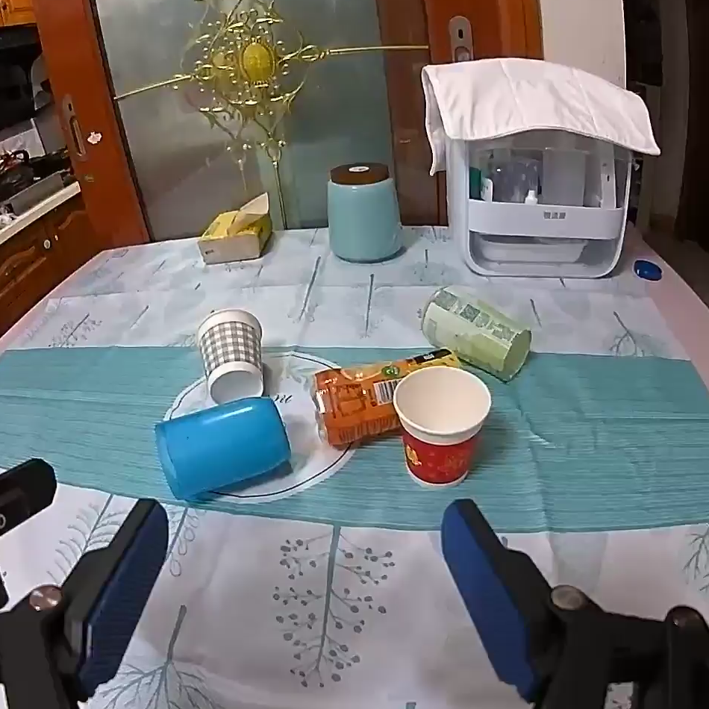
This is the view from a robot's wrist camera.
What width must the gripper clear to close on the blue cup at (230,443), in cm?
I'd say 6.4 centimetres.
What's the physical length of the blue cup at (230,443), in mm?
About 103 millimetres.
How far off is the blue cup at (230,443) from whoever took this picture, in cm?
35.0 centimetres or so.
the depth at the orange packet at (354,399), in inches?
Roughly 14.1 inches from the viewpoint.
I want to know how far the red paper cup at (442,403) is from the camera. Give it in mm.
Looks like 320 millimetres.
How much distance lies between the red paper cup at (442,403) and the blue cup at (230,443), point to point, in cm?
Looks like 16.3 centimetres.
